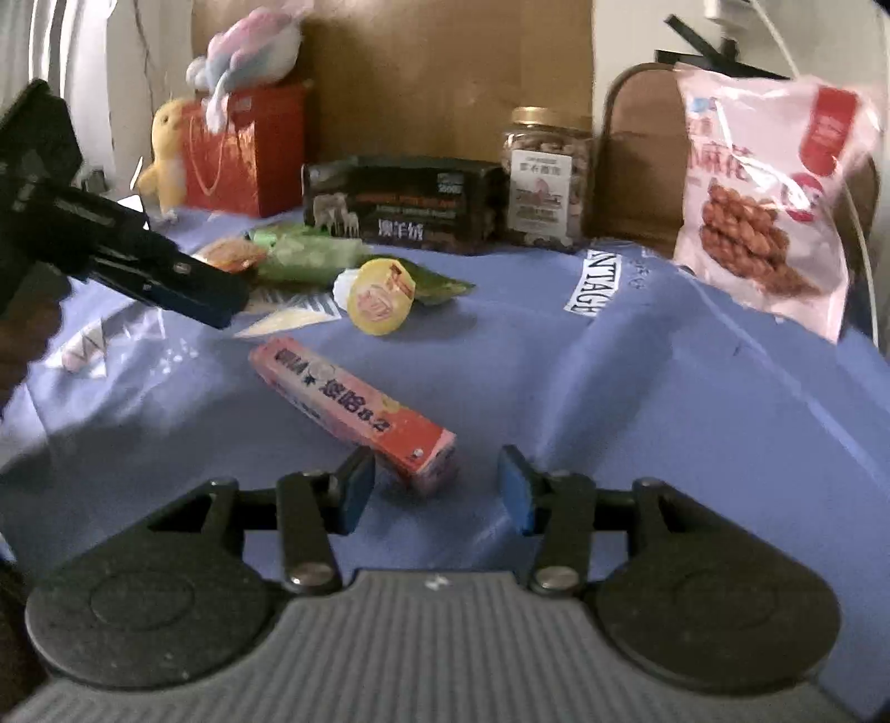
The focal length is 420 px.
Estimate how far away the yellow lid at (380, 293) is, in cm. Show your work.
Real span ~ 4.7 cm
Edges: (371, 334), (388, 258)
Span in the image = sqrt((388 - 371)**2 + (334 - 258)**2) = 78 px
Distance from the camera = focal length * real span / span in the image = 420 * 4.7 / 78 = 25.3 cm
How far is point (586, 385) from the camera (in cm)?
19.5
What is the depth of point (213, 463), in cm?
17.0
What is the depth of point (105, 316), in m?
0.271
